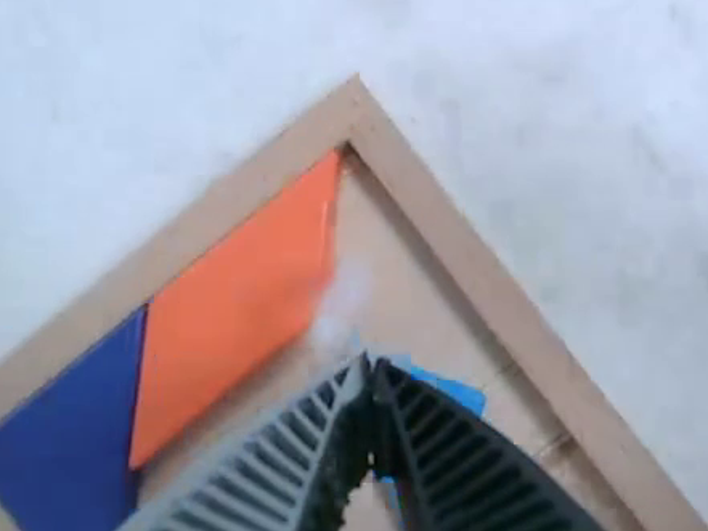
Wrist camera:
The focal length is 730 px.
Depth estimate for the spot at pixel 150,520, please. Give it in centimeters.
About 9.4cm

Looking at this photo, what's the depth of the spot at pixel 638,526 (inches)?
About 5.7in

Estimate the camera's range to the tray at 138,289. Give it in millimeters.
About 149mm

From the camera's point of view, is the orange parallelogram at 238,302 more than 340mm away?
No

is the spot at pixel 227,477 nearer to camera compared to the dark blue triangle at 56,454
Yes

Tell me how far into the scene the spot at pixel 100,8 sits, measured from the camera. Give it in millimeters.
About 149mm

